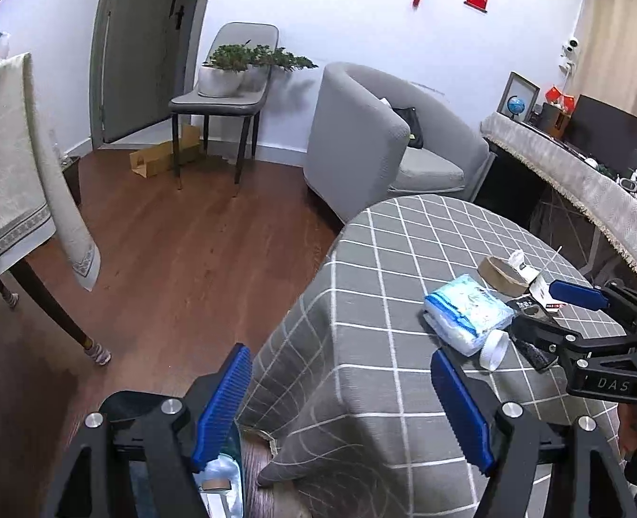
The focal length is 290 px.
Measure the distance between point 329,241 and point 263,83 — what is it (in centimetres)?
87.8

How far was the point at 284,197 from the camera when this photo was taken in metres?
1.37

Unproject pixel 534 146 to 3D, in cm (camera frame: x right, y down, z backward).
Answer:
(100.3, -55.3, -101.6)

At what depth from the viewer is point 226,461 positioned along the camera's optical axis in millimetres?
479

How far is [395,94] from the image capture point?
4.123 feet

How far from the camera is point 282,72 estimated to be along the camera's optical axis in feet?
4.40

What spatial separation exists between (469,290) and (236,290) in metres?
0.77

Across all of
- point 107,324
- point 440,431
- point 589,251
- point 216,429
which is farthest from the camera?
point 589,251

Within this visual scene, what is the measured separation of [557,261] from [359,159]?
0.72 metres

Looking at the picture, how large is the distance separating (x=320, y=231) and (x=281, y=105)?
82.7 centimetres

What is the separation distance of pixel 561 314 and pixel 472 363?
19.1 centimetres

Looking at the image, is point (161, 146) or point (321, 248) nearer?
point (321, 248)

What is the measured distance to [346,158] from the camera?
3.277ft

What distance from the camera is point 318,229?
3.979 feet

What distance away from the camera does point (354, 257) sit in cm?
25.4

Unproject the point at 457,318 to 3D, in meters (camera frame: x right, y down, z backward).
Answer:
(0.096, 0.041, -0.183)

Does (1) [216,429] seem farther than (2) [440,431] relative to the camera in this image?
No

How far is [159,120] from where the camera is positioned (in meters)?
2.11

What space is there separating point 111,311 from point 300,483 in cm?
71.4

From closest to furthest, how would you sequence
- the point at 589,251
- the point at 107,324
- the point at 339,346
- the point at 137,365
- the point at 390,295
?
the point at 339,346
the point at 390,295
the point at 137,365
the point at 107,324
the point at 589,251

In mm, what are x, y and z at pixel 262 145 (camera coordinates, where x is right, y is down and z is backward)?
(-337, -672, -1609)

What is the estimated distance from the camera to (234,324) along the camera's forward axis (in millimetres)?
780

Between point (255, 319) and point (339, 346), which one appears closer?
point (339, 346)
